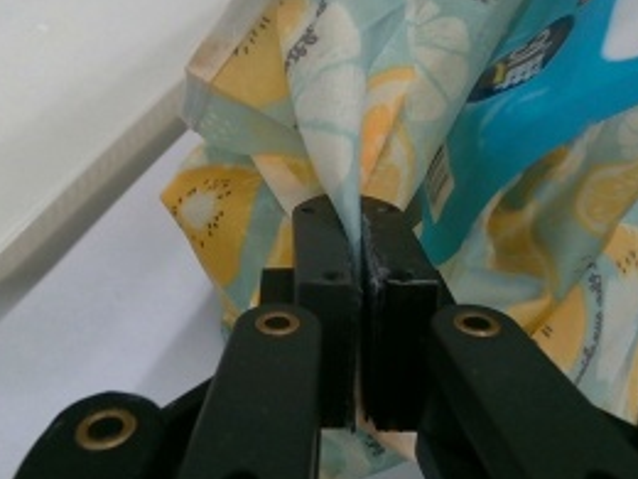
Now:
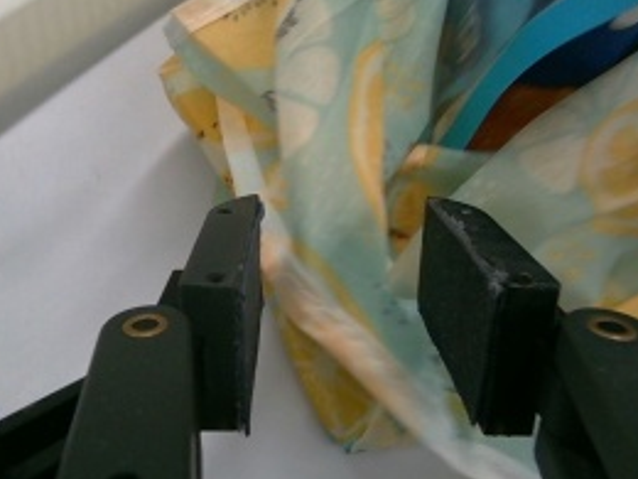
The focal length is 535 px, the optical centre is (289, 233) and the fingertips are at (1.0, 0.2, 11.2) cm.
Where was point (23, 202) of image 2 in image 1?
[68, 322]
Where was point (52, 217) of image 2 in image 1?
[89, 332]
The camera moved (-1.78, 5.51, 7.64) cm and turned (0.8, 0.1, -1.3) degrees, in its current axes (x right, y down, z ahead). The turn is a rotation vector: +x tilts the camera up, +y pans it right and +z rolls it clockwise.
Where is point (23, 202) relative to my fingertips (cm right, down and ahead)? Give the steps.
In image 1: (68, 322)
Lens distortion: small
With the camera's turn undone = (68, 322) rotated by (-0.8, -0.1, 1.3) degrees = (64, 325)
Disparity in y = 325 - 202 = 123 px
Pixels from centre = 325 - 233 = 92 px
Depth = (focal length × move down - pixels from centre × move ahead) / disparity = (535 × 5.51 - 92 × 7.64) / 123 = (2947.85 - 702.88) / 123 = 2244.97 / 123 = 18.3 cm
Right of the camera = (x - centre x) × depth / focal length = (23 - 289) × 18.3 / 535 = -9.1 cm
Down from the camera = (y - centre y) × depth / focal length = (202 - 233) × 18.3 / 535 = -1.1 cm
Offset = (right, down, depth) - fingertips = (-9.1, -1.1, 18.3) - (1.0, 0.2, 11.2) = (-10.1, -1.3, 7.1) cm
Between the fingers? no
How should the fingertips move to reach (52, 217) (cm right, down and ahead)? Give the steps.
In image 1: (89, 332)
Lens distortion: small
With the camera's turn undone = (89, 332) rotated by (-0.8, -0.1, 1.3) degrees = (85, 335)
Disparity in y = 335 - 217 = 118 px
Pixels from centre = 335 - 233 = 102 px
Depth = (focal length × move down - pixels from centre × move ahead) / disparity = (535 × 5.51 - 102 × 7.64) / 118 = (2947.85 - 779.28) / 118 = 2168.57 / 118 = 18.4 cm
Right of the camera = (x - centre x) × depth / focal length = (52 - 289) × 18.4 / 535 = -8.2 cm
Down from the camera = (y - centre y) × depth / focal length = (217 - 233) × 18.4 / 535 = -0.6 cm
Offset = (right, down, depth) - fingertips = (-8.2, -0.6, 18.4) - (1.0, 0.2, 11.2) = (-9.2, -0.8, 7.2) cm
Between the fingers? no
